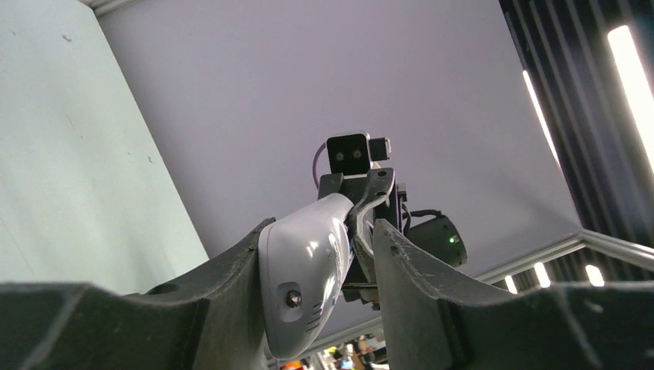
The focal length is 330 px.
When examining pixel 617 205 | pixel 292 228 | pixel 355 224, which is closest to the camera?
pixel 292 228

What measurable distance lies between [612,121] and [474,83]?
165.8cm

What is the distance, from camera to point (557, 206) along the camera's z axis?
2.821 ft

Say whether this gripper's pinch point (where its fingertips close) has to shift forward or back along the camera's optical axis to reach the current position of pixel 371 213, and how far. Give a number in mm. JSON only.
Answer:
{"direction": "forward", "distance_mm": 94}

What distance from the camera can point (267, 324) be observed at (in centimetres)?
10.3

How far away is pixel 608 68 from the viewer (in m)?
1.831

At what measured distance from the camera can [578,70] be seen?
6.451ft

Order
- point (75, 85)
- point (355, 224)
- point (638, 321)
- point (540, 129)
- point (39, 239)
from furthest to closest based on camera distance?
point (540, 129) → point (75, 85) → point (39, 239) → point (355, 224) → point (638, 321)

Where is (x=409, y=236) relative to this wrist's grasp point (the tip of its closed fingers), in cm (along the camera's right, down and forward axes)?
(8.5, 3.4, 19.6)

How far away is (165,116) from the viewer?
2.827ft

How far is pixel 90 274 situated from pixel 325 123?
1.920ft

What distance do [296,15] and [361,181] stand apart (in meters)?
0.696

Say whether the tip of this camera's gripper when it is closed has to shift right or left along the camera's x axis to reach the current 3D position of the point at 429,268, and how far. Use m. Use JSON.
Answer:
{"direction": "right", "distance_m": 0.029}

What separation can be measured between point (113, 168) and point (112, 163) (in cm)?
1.2

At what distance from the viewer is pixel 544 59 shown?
2.160 meters

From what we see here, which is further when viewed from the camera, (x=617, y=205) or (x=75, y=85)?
(x=617, y=205)

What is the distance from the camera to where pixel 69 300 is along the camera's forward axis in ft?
0.111

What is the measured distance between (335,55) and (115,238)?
63.7cm

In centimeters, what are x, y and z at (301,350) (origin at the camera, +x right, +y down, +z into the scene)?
(-0.9, 5.2, 10.5)

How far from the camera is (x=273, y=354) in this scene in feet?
0.343

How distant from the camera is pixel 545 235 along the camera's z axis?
2.841 ft

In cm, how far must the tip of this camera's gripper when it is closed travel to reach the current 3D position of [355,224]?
4.2

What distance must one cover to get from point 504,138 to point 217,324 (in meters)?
0.927

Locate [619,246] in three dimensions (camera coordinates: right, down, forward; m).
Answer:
(0.642, 0.135, 0.727)

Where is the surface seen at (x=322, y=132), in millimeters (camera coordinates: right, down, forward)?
(-18, -136, 861)

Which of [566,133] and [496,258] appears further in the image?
[566,133]

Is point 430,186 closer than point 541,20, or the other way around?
point 430,186
